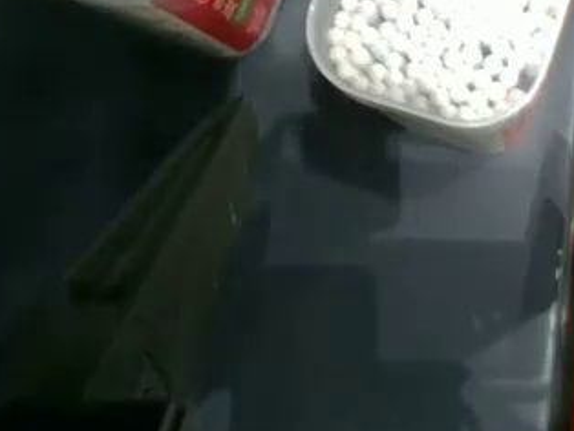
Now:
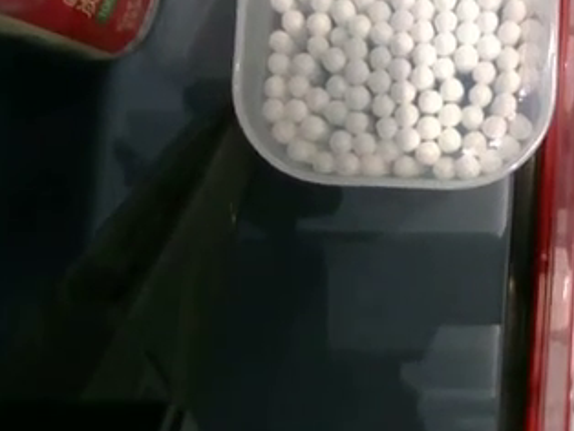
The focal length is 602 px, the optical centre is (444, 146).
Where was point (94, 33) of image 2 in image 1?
[229, 34]
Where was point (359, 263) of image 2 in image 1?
[433, 238]
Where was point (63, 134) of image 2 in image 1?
[195, 118]
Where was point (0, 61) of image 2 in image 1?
[151, 57]
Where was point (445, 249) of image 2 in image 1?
[509, 229]
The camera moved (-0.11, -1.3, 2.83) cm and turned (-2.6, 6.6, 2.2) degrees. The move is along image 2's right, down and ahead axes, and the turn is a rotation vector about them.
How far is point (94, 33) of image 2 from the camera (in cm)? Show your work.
Match in image 1: (229, 34)
Lens distortion: small
With the camera's turn undone = (229, 34) rotated by (2.6, -6.6, -2.2) degrees = (139, 9)
Disparity in x = 139 - 94 = 45 px
Pixels from centre = 139 - 444 = -305 px
Depth = (focal length · move right - pixels from centre · move ahead) / disparity = (602 · (-0.11) - (-305) · 2.83) / 45 = (-66.22 - (-863.15)) / 45 = 796.93 / 45 = 17.7 cm
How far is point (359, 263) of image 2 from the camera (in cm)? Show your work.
Match in image 1: (433, 238)
Lens distortion: small
With the camera's turn undone = (433, 238) rotated by (2.6, -6.6, -2.2) degrees = (366, 213)
Disparity in y = 213 - 263 = -50 px
Pixels from centre = 213 - 146 = 67 px
Depth = (focal length · move down - pixels from centre · move ahead) / disparity = (602 · (-1.3) - 67 · 2.83) / (-50) = (-782.6 - 189.61) / (-50) = -972.21 / (-50) = 19.4 cm
